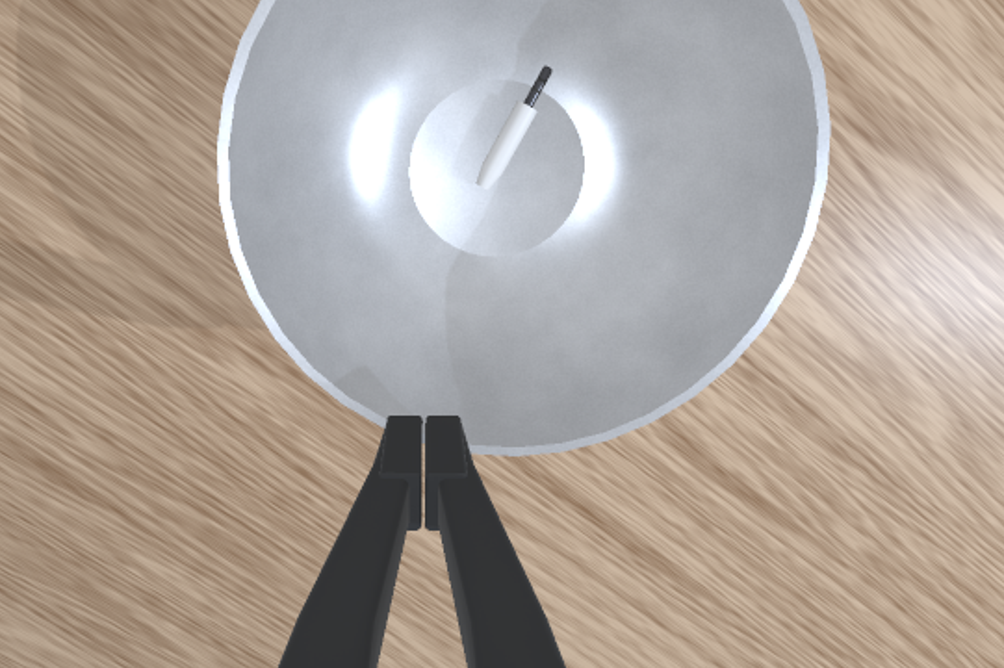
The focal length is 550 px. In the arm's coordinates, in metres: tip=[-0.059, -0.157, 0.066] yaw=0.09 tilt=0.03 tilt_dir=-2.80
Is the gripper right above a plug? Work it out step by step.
Plug: at (511, 134)
Spot straight below the gripper: (424, 426)
Gap right in the picture ≈ 0.028 m
Gap up in the picture ≈ 0.085 m
Picture right, in the arm's axes = (cos(yaw), sin(yaw)) = (cos(0.09), sin(0.09)) = (0.996, 0.090)
Picture up, in the arm's axes = (-sin(yaw), cos(yaw)) = (-0.090, 0.996)
Move = gap right × picture right + gap up × picture up = 0.028 × (0.996, 0.090) + 0.085 × (-0.090, 0.996) = (0.020, 0.087) m
Target = tip + move = (-0.059, -0.157) + (0.020, 0.087) = (-0.039, -0.070) m
Distance to move = √(0.020² + 0.087²) = 0.089 m
Lined up (within 0.02 m)? 0.089 ≥ 0.02, so no
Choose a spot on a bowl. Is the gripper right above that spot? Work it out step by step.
Bowl: at (596, 192)
Spot straight below the gripper: (424, 426)
Gap right in the picture ≈ 0.060 m
Gap up in the picture ≈ 0.065 m
Picture right, in the arm's axes = (cos(yaw), sin(yaw)) = (cos(0.09), sin(0.09)) = (0.996, 0.090)
Picture up, in the arm's axes = (-sin(yaw), cos(yaw)) = (-0.090, 0.996)
Move = gap right × picture right + gap up × picture up = 0.060 × (0.996, 0.090) + 0.065 × (-0.090, 0.996) = (0.054, 0.070) m
Target = tip + move = (-0.059, -0.157) + (0.054, 0.070) = (-0.005, -0.087) m
Distance to move = √(0.054² + 0.070²) = 0.088 m
Lined up (within 0.02 m)? 0.088 ≥ 0.02, so no
